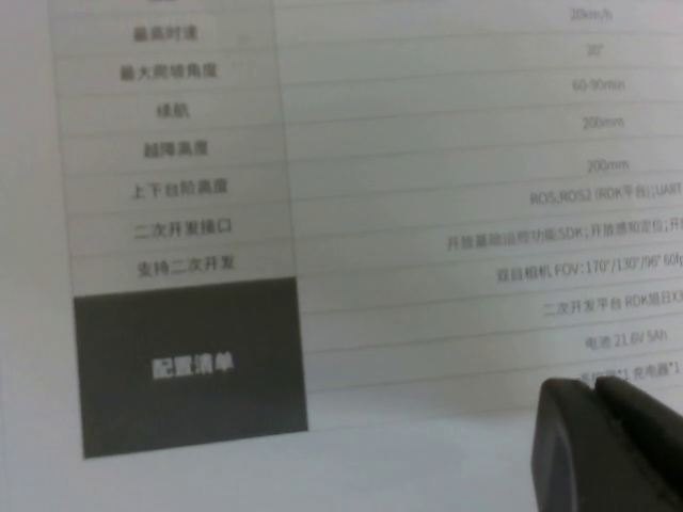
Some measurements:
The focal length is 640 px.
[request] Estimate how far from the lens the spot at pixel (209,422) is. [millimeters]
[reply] 138 millimeters
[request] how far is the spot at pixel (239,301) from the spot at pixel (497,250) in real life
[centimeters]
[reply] 6.0 centimeters
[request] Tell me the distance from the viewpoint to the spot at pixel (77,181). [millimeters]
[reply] 137 millimeters
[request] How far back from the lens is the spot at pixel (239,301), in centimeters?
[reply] 14.0 centimeters
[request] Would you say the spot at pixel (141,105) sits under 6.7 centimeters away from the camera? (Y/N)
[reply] N
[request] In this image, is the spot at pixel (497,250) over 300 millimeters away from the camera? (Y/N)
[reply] N
